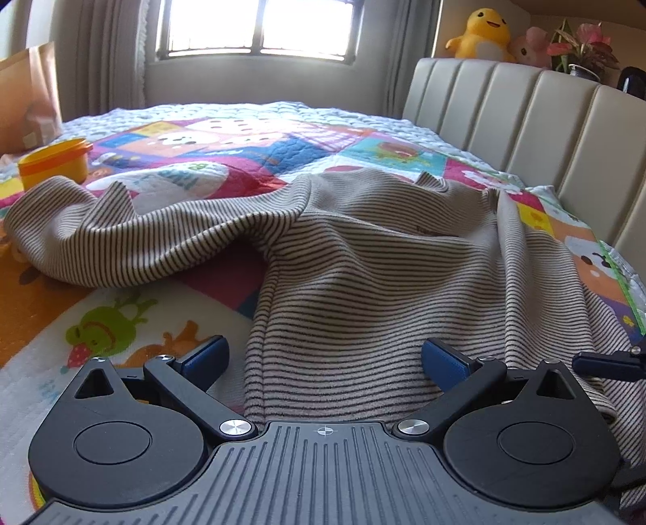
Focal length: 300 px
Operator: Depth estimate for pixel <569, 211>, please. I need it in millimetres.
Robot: 475 millimetres
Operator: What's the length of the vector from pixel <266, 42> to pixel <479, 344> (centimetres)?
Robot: 223.2 centimetres
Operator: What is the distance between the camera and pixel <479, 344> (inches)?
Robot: 6.4 inches
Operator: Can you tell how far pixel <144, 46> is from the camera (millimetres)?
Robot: 1337 millimetres
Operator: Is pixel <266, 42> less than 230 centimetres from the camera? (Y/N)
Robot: Y
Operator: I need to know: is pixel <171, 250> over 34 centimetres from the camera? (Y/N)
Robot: N
